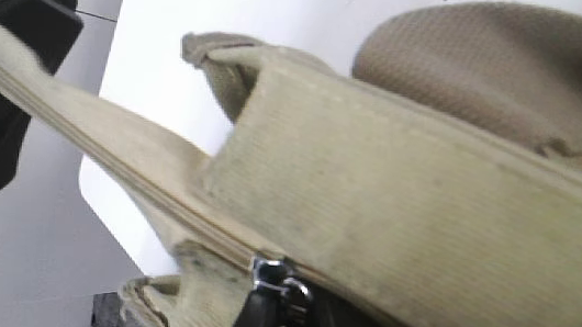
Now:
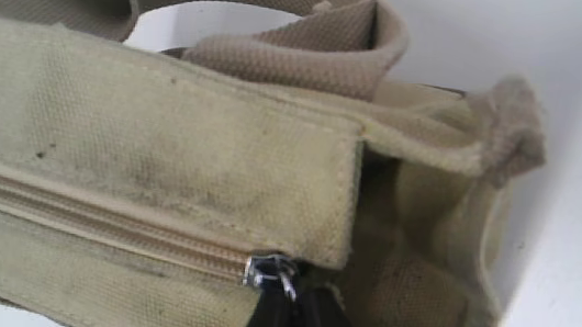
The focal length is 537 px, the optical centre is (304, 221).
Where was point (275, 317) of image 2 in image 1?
on the gripper
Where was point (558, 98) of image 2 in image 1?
out of view
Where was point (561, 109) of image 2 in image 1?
out of view
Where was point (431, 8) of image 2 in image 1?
out of view
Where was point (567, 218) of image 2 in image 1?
out of view
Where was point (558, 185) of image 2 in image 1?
out of view
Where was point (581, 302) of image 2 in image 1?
out of view
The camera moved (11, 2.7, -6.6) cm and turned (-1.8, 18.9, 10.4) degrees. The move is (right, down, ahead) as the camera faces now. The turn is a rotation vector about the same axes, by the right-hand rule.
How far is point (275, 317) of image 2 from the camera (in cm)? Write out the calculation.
Same point in image 1: it moves with the camera, so can't triangulate
Depth by eye ≈ 10.3 cm
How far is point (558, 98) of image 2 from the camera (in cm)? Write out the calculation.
Same point in image 1: out of view, so can't triangulate
Depth by eye ≈ 25.3 cm
